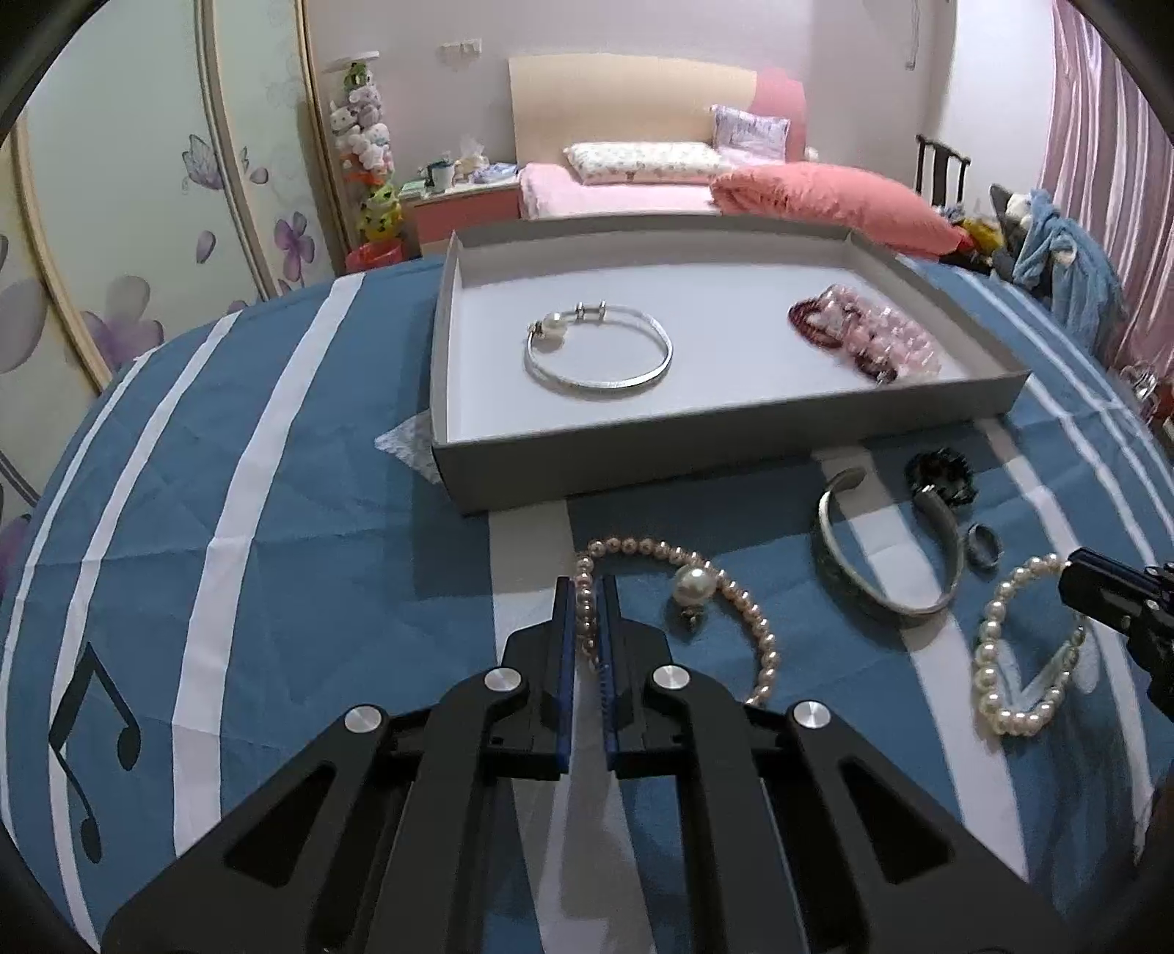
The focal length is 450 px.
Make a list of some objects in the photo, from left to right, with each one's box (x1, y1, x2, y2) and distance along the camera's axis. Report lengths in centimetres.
1. gray open box: [431, 215, 1029, 512], 19.5 cm
2. silver bangle bracelet: [525, 302, 673, 393], 21.6 cm
3. white pearl bracelet: [572, 536, 780, 706], 12.1 cm
4. pink pillow: [711, 162, 960, 257], 89.5 cm

